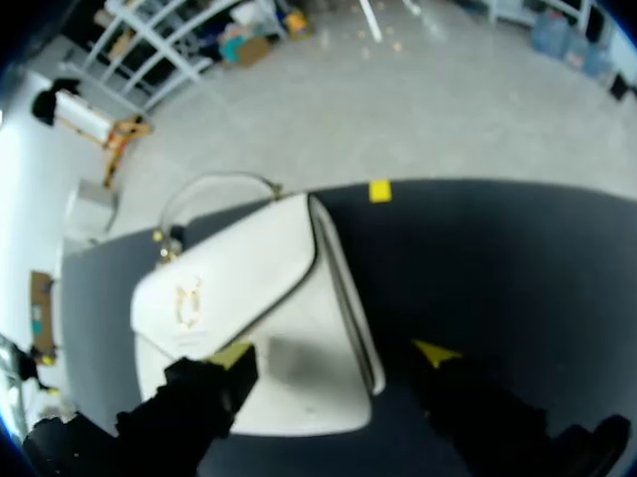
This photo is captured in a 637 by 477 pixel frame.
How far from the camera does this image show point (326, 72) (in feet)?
4.575

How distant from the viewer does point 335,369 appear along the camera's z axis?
0.091m

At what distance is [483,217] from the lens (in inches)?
5.42

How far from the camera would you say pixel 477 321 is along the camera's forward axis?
0.122 metres

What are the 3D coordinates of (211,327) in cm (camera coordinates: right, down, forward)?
(-6.2, 5.0, 11.8)

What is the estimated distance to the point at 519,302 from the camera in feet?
0.371

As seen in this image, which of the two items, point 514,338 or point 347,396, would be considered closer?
point 347,396

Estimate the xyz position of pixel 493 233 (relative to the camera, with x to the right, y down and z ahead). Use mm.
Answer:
(121, -6, 132)

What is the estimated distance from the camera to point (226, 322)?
0.115m

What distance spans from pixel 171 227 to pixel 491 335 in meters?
0.332

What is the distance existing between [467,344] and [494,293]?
3.9cm

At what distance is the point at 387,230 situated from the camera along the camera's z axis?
6.31 inches

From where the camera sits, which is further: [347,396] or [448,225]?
[448,225]

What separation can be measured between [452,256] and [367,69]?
5.465 feet

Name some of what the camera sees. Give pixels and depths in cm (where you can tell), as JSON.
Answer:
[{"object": "thin handle", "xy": [215, 184]}, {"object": "gold clasp", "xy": [189, 302], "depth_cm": 13.2}]

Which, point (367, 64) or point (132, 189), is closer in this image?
point (367, 64)

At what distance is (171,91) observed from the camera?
7.384 ft

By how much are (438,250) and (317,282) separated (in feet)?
0.295
